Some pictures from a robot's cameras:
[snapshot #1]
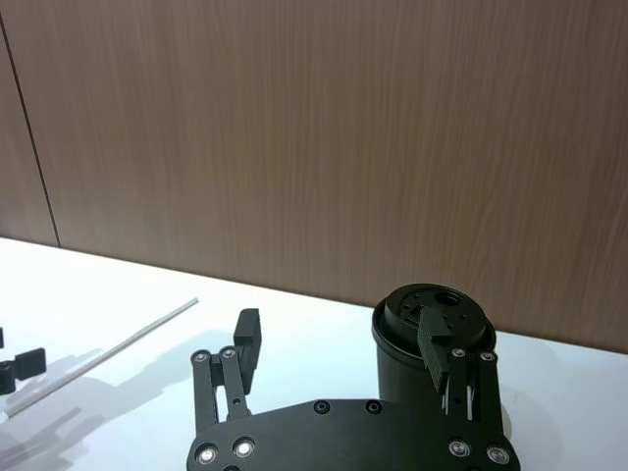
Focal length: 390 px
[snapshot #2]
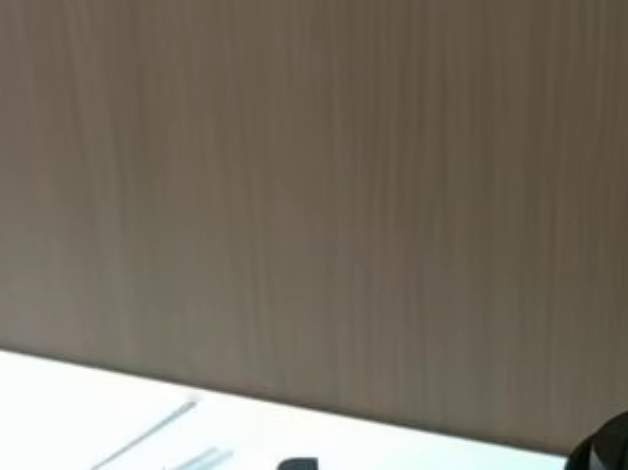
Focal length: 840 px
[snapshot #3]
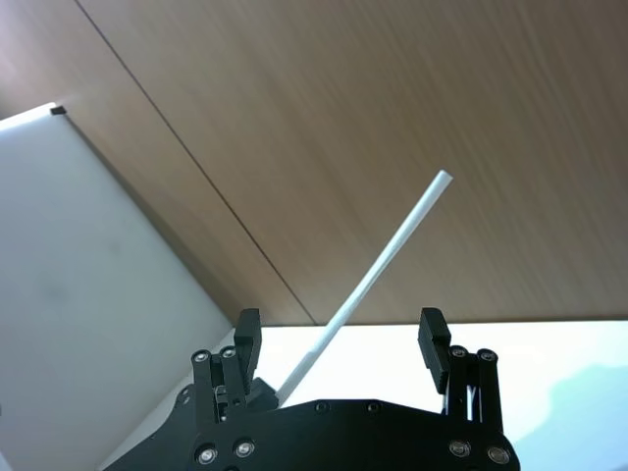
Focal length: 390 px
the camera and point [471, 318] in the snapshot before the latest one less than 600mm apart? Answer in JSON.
{"value": true}
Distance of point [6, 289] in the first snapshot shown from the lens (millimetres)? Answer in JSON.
{"value_mm": 508}
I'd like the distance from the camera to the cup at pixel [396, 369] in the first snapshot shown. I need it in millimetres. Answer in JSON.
{"value_mm": 265}
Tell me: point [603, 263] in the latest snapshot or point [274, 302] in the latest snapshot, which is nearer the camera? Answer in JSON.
{"value": "point [603, 263] in the latest snapshot"}
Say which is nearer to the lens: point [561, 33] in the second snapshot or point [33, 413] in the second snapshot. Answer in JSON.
{"value": "point [561, 33] in the second snapshot"}
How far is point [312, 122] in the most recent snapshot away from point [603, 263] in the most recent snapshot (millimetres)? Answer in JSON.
{"value_mm": 334}
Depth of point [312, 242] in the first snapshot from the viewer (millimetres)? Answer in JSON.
{"value_mm": 475}
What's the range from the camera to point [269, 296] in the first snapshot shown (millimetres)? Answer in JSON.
{"value_mm": 500}
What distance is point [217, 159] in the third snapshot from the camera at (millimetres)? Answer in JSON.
{"value_mm": 617}
